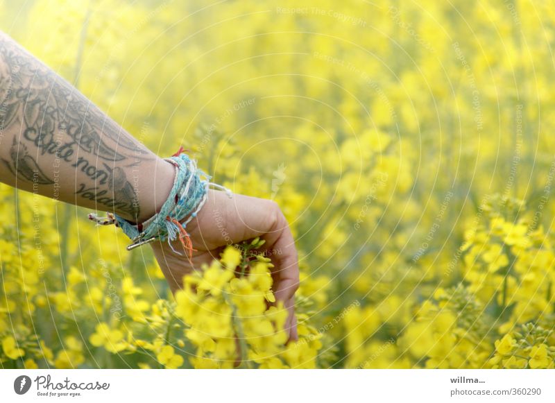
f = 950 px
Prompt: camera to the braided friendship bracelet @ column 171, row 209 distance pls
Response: about 27.8 in

